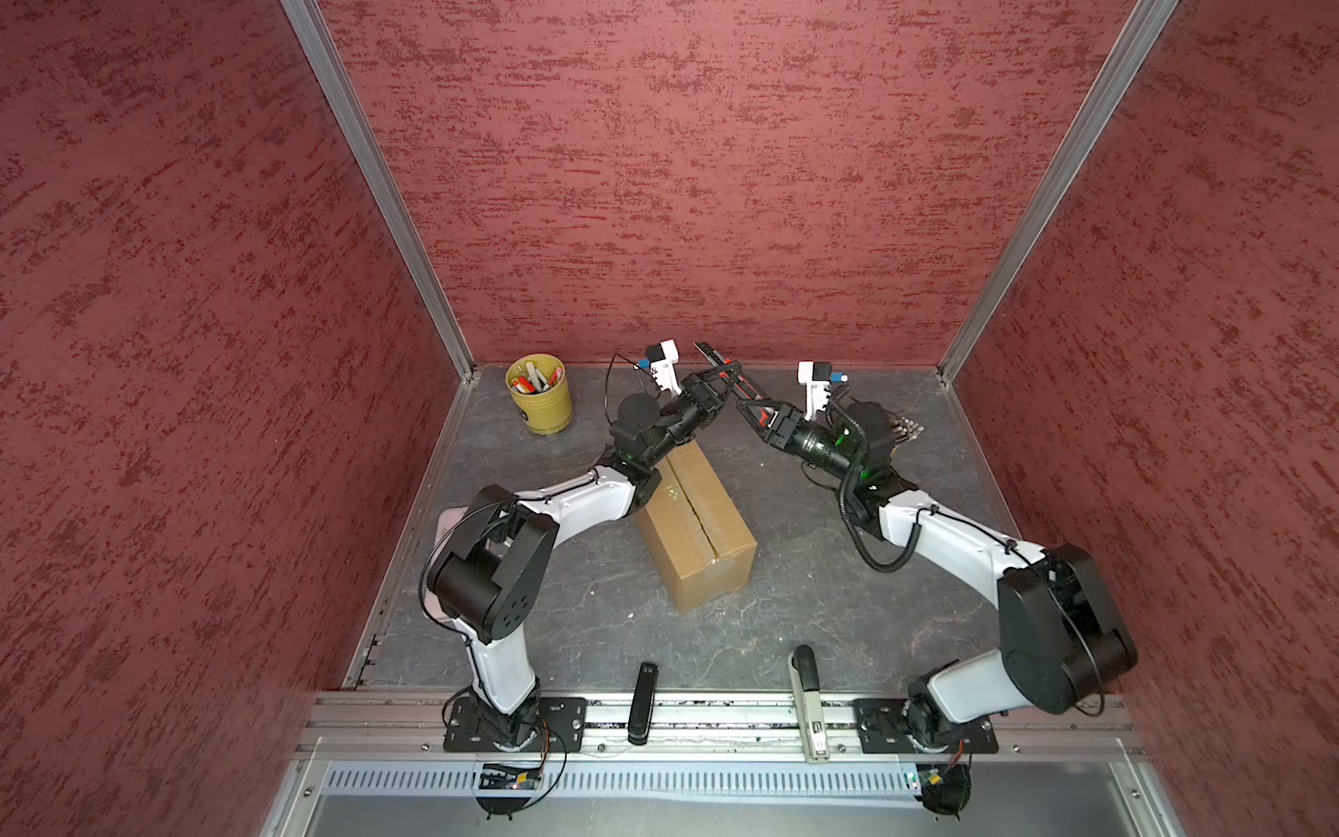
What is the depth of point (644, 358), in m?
0.771
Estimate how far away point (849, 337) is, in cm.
119.5
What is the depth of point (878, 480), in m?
0.677
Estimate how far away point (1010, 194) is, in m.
0.934
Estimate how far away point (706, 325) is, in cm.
116.5
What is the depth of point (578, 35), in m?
0.732
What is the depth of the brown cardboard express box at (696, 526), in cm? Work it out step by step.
Edge pixels: (655, 546), (737, 505)
True span ≈ 14.5 cm
Apparent span = sqrt((737 - 655)^2 + (546 - 505)^2) = 92 px
Focal length ≈ 500 px
Distance from the camera = focal length * true span / apparent span = 500 * 14.5 / 92 = 78.8 cm
